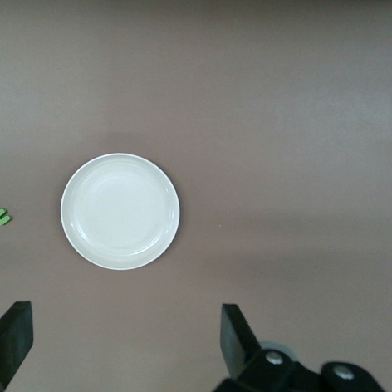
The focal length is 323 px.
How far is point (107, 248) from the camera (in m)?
0.562
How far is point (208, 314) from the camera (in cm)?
58.3
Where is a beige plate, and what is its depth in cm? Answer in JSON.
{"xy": [121, 212], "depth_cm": 55.4}
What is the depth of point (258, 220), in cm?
55.8
